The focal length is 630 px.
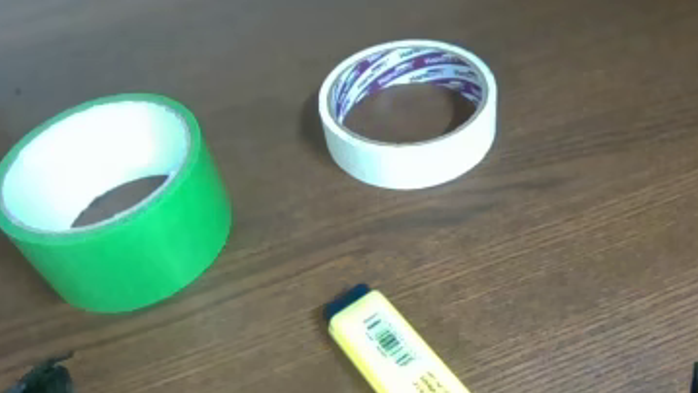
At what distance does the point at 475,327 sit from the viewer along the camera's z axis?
0.824ft

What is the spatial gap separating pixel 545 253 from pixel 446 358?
66mm

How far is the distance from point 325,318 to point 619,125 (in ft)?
0.589

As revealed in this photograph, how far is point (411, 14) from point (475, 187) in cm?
16.1

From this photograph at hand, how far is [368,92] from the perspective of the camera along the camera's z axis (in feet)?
1.167

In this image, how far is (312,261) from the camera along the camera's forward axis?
11.22 inches

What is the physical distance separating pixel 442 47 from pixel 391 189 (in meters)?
0.089

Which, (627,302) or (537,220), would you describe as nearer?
(627,302)

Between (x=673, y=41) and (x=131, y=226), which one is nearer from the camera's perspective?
(x=131, y=226)

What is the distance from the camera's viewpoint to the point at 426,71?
35.1cm

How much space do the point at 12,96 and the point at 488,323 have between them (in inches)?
12.95

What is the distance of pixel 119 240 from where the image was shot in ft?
0.825

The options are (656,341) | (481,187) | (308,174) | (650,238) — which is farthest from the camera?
(308,174)

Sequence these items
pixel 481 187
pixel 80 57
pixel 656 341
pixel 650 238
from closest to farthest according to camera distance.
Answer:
1. pixel 656 341
2. pixel 650 238
3. pixel 481 187
4. pixel 80 57

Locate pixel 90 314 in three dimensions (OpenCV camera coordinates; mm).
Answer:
(-112, 51, 284)

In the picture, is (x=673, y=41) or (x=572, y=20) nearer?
(x=673, y=41)

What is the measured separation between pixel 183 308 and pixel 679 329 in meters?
0.203

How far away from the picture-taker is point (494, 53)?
1.210ft

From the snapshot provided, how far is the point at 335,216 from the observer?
301mm

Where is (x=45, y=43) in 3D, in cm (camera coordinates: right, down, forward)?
(-20.9, -10.6, 44.5)

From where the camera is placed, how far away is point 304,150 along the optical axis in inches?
13.17

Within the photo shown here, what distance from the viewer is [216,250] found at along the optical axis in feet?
0.960

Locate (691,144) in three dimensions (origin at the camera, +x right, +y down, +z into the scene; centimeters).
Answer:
(16.9, -2.5, 29.9)
